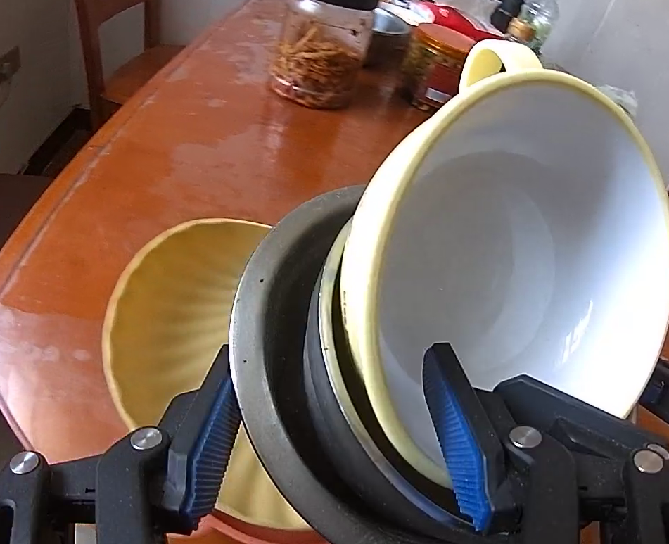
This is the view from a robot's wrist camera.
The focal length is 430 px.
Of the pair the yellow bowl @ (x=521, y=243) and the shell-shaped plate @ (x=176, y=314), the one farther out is the shell-shaped plate.
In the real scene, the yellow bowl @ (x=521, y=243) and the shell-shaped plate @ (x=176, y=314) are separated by 150 millimetres, point to point.
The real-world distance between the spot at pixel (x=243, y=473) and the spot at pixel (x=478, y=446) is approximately 113 millimetres.
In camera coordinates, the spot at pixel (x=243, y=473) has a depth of 158 millimetres.
